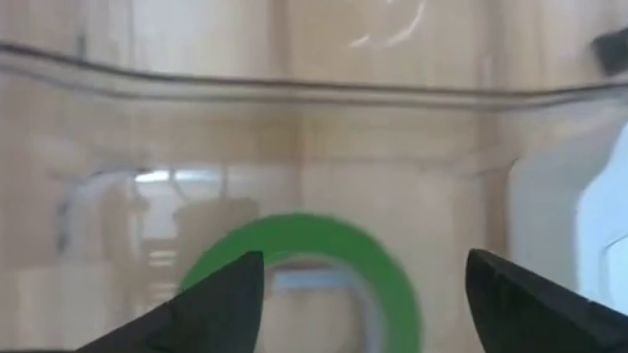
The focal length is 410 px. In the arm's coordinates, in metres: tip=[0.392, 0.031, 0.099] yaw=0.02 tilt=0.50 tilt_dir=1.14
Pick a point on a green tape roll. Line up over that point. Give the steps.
Green tape roll: pixel (310, 301)
Where the gripper would land: (310, 251)
Gap right in the image ~ 0.004 m
Gap up in the image ~ -0.027 m
Image right, in the arm's axes = (cos(yaw), sin(yaw)) = (cos(0.02), sin(0.02)) = (1.000, 0.020)
Image up, in the arm's axes = (-sin(yaw), cos(yaw)) = (-0.020, 1.000)
Move = gap right * image right + gap up * image up = 0.004 * (1.000, 0.020) + (-0.027) * (-0.020, 1.000) = (0.005, -0.027) m
New position = tip + move = (0.392, 0.031) + (0.005, -0.027) = (0.397, 0.004) m
Distance to move = sqrt(0.005**2 + (-0.027)**2) = 0.027 m
Lined up already (within 0.02 m)? 0.027 >= 0.02, so no
